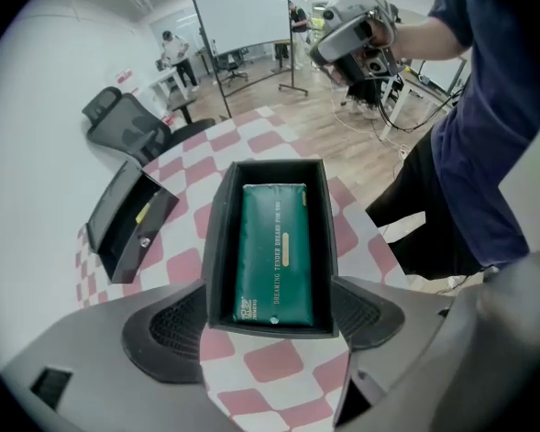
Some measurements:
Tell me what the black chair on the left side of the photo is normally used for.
It is normally used for sitting on, usually at a desk.
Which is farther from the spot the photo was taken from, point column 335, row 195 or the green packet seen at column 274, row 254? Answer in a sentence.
Comparing point column 335, row 195 with the green packet seen at column 274, row 254, the object at greater depth is point column 335, row 195.
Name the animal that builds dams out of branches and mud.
The beaver builds dams out of branches and mud.
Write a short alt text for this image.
A gripper's view of a green packet in a black box on a pink and white checkered tablecloth.
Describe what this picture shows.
A wide-angle view from a gripper shows a green packet inside a black box on a checkered table, with another dark box, an office chair, a whiteboard and people around the room.
